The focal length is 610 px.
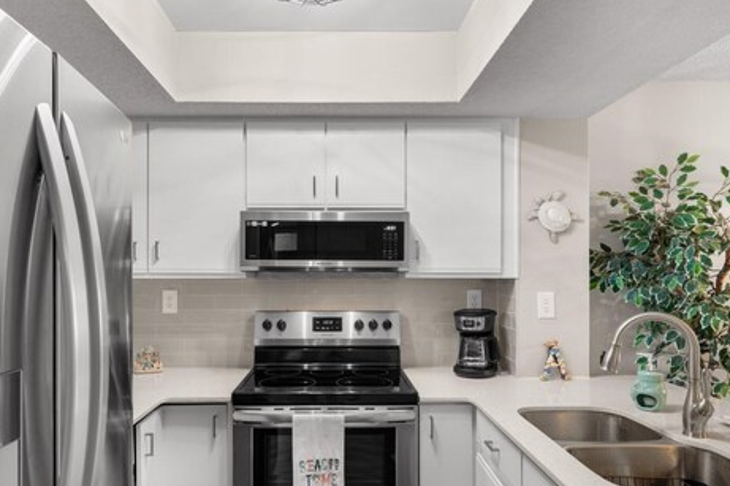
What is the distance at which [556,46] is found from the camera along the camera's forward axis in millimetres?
2025

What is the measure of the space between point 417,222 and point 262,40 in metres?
1.05

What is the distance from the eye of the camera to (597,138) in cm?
330

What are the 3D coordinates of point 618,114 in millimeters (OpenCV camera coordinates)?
(1335, -673, 3315)

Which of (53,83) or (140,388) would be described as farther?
(140,388)

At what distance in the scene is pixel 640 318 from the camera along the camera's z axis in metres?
1.86

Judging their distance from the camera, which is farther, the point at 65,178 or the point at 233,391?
the point at 233,391

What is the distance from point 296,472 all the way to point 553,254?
1.55 m

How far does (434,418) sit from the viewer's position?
2.48 meters

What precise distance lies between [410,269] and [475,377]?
1.94 ft

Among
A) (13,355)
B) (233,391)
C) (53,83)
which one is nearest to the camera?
(13,355)

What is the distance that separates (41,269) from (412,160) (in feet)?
7.31

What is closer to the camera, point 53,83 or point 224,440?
point 53,83

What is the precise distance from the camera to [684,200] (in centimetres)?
302

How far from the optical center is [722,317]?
2742 millimetres

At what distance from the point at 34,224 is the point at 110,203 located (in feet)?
0.91

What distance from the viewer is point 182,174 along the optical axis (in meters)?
2.81

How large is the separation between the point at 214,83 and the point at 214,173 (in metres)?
0.43

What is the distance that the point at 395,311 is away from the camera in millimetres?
3078

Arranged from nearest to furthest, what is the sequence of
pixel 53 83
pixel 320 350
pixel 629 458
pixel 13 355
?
pixel 13 355, pixel 53 83, pixel 629 458, pixel 320 350

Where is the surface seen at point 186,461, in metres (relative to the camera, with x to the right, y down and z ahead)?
(-0.74, 0.91, 2.44)

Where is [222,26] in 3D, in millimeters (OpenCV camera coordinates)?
(-589, -890, 2525)

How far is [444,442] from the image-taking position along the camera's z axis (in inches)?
97.6
